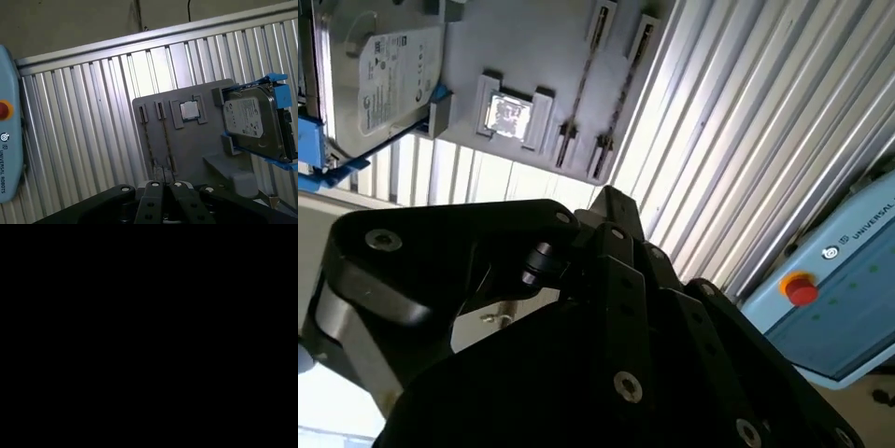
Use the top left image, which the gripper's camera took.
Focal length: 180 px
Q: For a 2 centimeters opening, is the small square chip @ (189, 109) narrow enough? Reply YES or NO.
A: NO
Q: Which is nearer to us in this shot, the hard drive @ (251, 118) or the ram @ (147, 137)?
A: the hard drive
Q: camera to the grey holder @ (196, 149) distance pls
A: ~36.7 centimeters
